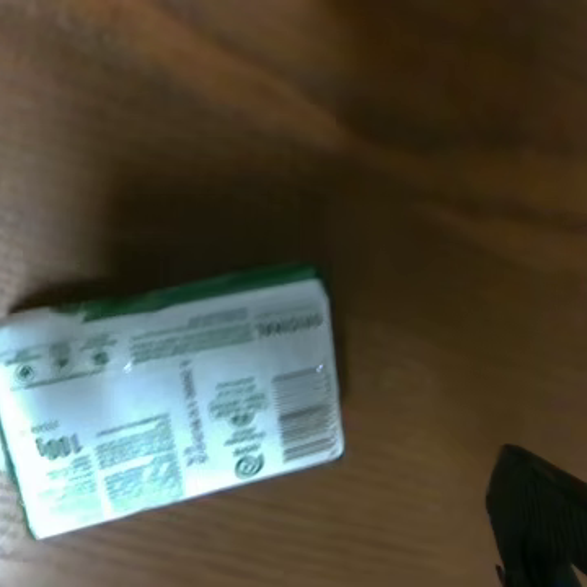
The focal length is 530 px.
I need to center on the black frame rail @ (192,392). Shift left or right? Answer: not in frame
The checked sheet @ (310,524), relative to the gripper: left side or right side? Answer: not found
Along the gripper's pointing direction, how far is the fingertip plane from the green-white packet @ (163,400) in centimetres? Answer: 3.9 centimetres
